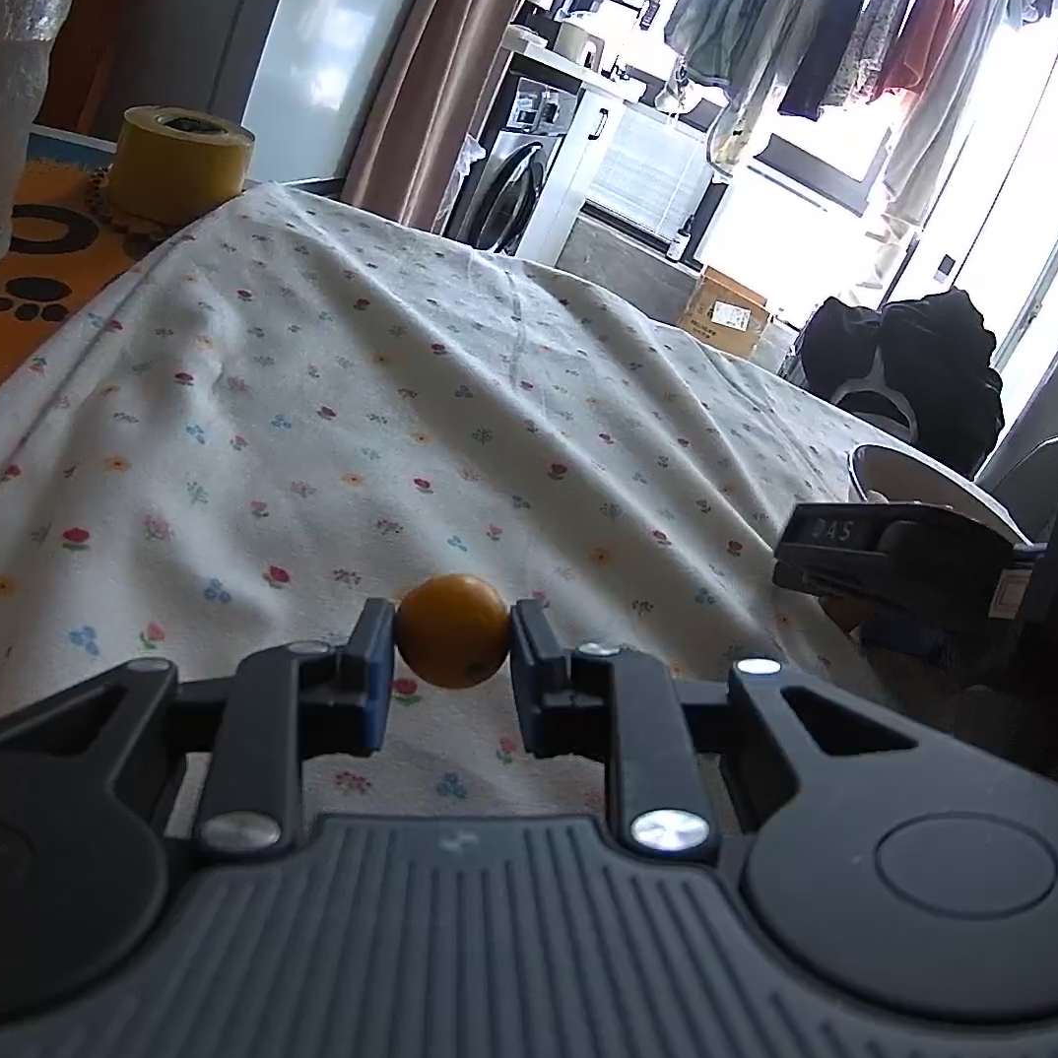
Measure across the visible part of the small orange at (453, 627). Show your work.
Real size ≈ 2.2 cm
Endpoints: (453, 574), (453, 688)
Size in pixels = 688 - 574 = 114 px
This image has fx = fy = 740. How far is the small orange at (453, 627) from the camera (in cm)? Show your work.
Distance = focal length × real size / size in pixels = 740 × 2.2 / 114 = 14.3 cm
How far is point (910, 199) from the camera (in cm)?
171.7
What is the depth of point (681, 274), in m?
2.628
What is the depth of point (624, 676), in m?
0.094
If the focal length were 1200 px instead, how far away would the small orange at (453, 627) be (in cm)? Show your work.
Distance = focal length × real size / size in pixels = 1200 × 2.2 / 114 = 23.2 cm
